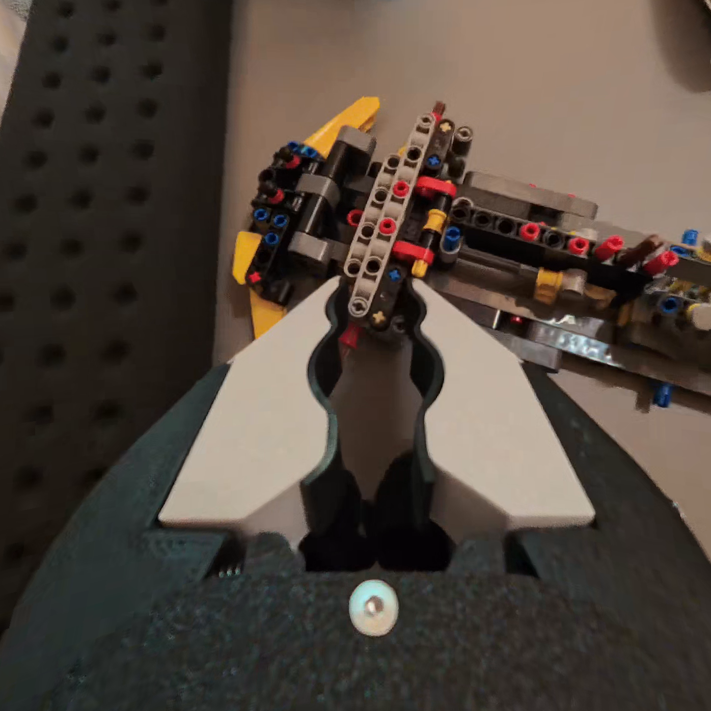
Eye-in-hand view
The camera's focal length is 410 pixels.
Query: So which is further, pixel x=136, y=485 or the long car chassis seen at x=501, y=227?
Result: Of pixel x=136, y=485 and the long car chassis seen at x=501, y=227, the more remote from the camera is the long car chassis seen at x=501, y=227.
Query: Please determine how far apart pixel x=550, y=112 and the black perforated panel seen at x=104, y=153 are.
Result: Between pixel x=550, y=112 and the black perforated panel seen at x=104, y=153, the distance is 198 millimetres.
Query: In this picture, how far from the camera is the black perforated panel seen at x=104, y=153?
Result: From the lens, the black perforated panel seen at x=104, y=153 is about 173 millimetres away.
